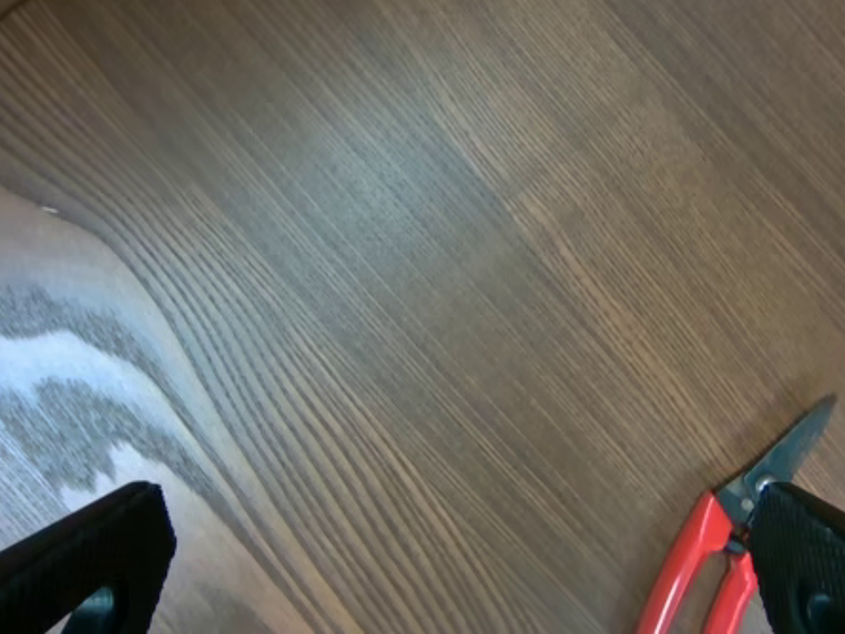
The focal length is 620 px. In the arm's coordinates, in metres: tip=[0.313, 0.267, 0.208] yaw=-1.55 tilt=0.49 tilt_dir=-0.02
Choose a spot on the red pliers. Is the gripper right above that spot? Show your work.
Red pliers: pixel (716, 526)
Where the gripper would land: (455, 375)
Error right in the picture: about 0.130 m
Error up in the picture: about -0.074 m
Picture right, in the arm's axes = (cos(yaw), sin(yaw)) = (cos(-1.55), sin(-1.55)) = (0.021, -1.000)
Picture up, in the arm's axes = (-sin(yaw), cos(yaw)) = (1.000, 0.021)
Move = error right * picture right + error up * picture up = 0.130 * (0.021, -1.000) + (-0.074) * (1.000, 0.021) = (-0.071, -0.132) m
New position = tip + move = (0.313, 0.267) + (-0.071, -0.132) = (0.242, 0.135) m
Distance to move = sqrt((-0.071)^2 + (-0.132)^2) = 0.150 m
Lined up (within 0.02 m)? 0.150 >= 0.02, so no
